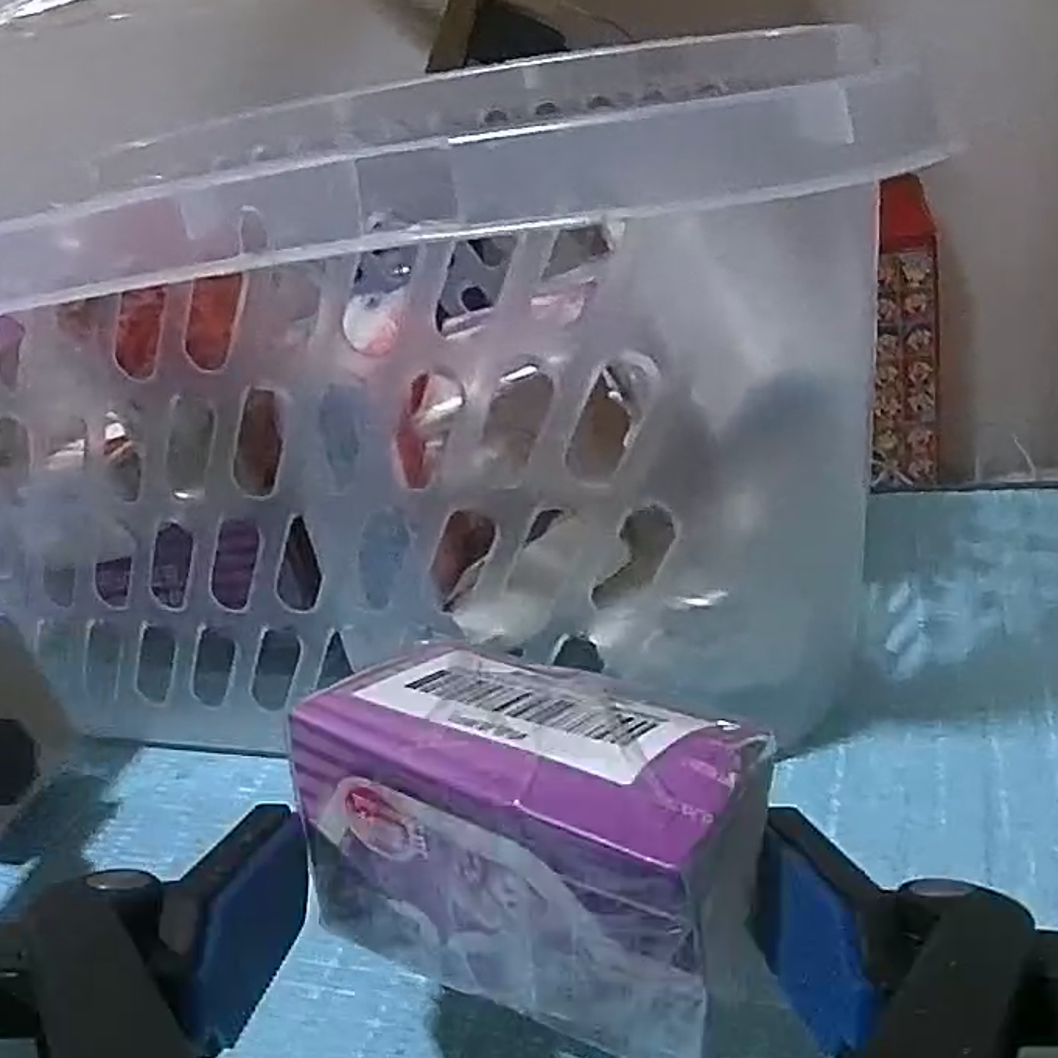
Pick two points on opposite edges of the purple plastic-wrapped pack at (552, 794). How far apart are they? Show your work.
Real size ≈ 4.0 cm
Edge pixels: (482, 1000), (594, 676)
Size in pixels = sqrt((594 - 482)^2 + (1000 - 676)^2) = 343 px
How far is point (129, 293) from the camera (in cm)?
19.1
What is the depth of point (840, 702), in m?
0.234
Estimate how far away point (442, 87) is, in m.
0.333
